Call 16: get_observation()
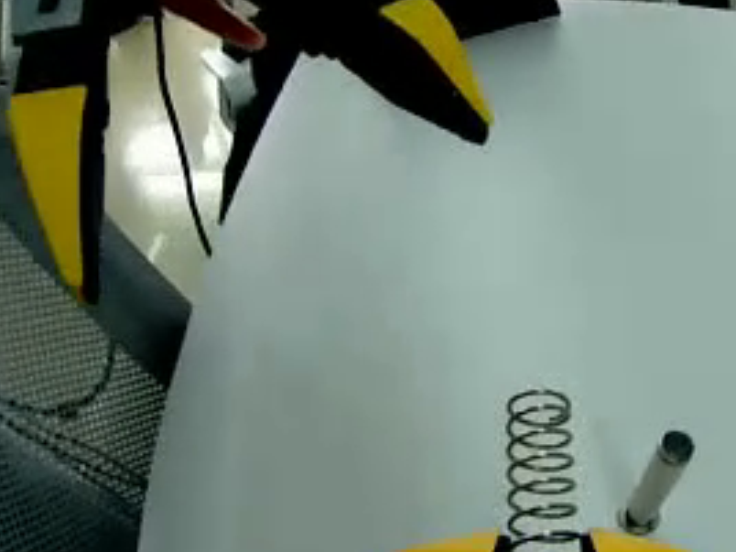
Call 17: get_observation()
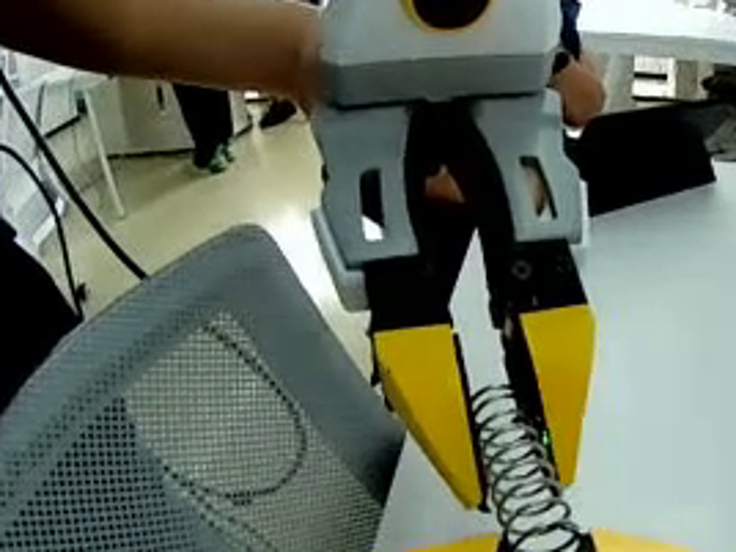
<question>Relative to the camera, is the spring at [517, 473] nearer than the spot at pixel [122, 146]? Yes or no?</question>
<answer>yes</answer>
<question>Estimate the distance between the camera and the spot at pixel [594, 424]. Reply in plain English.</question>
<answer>The z-distance from the camera to the spot at pixel [594, 424] is 33.7 centimeters.</answer>
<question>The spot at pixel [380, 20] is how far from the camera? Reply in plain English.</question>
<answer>The distance from the camera to the spot at pixel [380, 20] comes out to 15.8 centimeters.</answer>
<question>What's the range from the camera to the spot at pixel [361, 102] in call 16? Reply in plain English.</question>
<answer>Measured from the camera, the spot at pixel [361, 102] in call 16 is 46.3 centimeters away.</answer>
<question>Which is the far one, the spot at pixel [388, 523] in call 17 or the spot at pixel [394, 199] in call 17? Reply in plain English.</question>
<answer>Of the spot at pixel [388, 523] in call 17 and the spot at pixel [394, 199] in call 17, the camera is farther from the spot at pixel [388, 523] in call 17.</answer>
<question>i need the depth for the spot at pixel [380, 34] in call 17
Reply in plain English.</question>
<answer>The camera is separated from the spot at pixel [380, 34] in call 17 by 16.1 centimeters.</answer>
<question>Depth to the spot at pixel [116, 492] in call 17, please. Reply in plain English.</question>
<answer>Looking through the camera, the spot at pixel [116, 492] in call 17 is about 24.0 centimeters away.</answer>
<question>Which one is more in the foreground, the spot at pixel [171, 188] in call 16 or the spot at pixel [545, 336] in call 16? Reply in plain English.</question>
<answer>Of the spot at pixel [171, 188] in call 16 and the spot at pixel [545, 336] in call 16, the camera is closer to the spot at pixel [545, 336] in call 16.</answer>
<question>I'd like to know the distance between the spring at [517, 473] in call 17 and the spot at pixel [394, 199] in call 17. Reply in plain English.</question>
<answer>The spot at pixel [394, 199] in call 17 lies at a distance from the spring at [517, 473] in call 17 of about 8.5 centimeters.</answer>
